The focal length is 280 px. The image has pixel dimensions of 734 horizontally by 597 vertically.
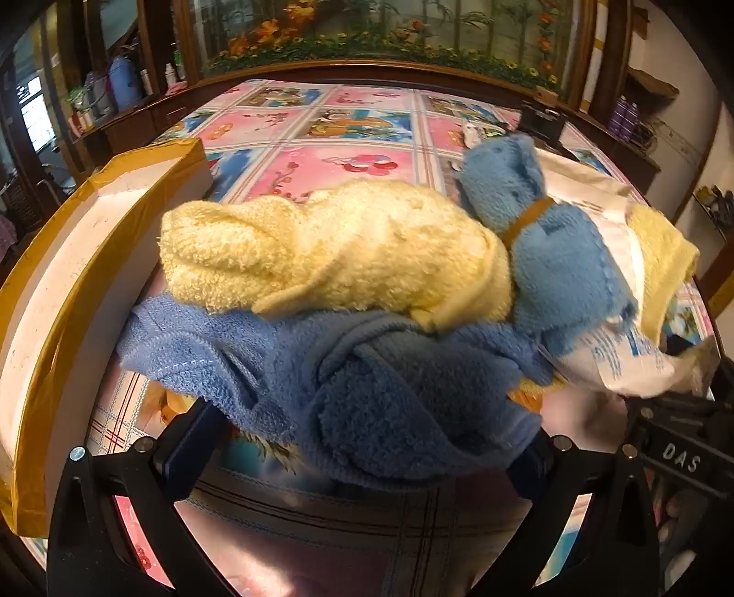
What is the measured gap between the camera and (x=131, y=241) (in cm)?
12.3

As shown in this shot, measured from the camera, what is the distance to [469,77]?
2.697 feet

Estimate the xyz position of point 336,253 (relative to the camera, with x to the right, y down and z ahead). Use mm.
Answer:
(-4, -12, 73)

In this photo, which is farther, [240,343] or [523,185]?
[240,343]

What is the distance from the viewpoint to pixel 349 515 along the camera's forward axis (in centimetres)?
8.4

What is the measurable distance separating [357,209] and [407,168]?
17.6 cm

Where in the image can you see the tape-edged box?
(69, 285)

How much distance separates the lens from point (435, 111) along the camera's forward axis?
0.34 metres

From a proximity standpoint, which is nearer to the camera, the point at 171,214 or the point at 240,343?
the point at 171,214

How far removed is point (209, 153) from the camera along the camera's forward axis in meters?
0.26

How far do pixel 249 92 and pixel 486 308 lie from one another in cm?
55.6

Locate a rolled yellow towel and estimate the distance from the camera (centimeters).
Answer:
(335, 257), 7.3 centimeters

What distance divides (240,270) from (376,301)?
3.9cm

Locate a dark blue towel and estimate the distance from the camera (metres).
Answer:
(349, 381), 0.070 metres

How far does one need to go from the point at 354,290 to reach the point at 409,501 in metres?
0.08

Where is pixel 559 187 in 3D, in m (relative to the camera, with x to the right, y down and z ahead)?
(0.130, -0.071, 0.132)

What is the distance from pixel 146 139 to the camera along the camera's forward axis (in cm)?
99.6

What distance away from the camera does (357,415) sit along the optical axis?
6.7 centimetres

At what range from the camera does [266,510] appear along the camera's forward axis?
84 mm
